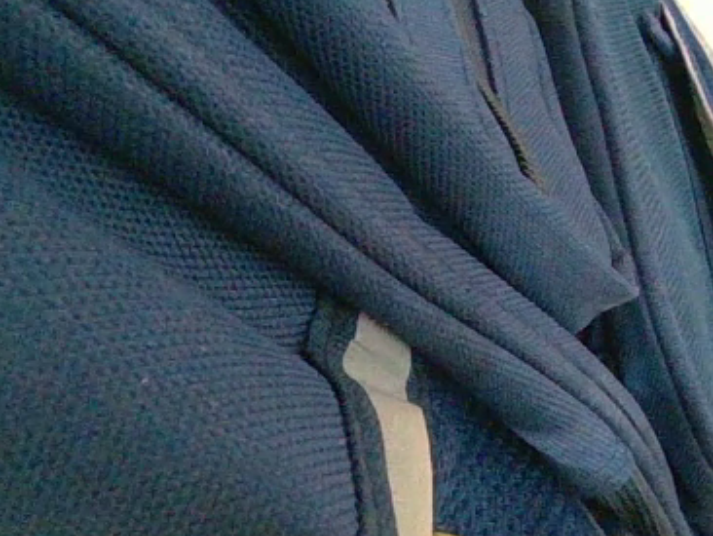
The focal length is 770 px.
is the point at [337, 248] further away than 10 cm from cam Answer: no
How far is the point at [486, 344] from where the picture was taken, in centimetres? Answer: 9.9 cm
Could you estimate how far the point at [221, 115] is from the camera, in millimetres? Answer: 75 mm
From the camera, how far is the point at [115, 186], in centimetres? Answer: 7.2 cm
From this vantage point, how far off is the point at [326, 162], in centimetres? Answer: 8.5 cm
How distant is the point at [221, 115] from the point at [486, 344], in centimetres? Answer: 4.5 cm
